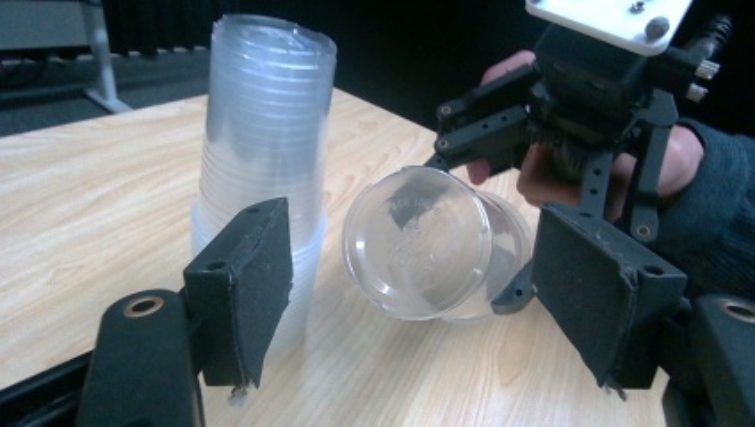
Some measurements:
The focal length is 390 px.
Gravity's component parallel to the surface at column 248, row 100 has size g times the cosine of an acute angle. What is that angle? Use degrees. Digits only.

4

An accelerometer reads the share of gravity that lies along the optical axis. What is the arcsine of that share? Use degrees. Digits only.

34

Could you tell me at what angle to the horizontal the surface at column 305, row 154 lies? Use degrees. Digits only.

86

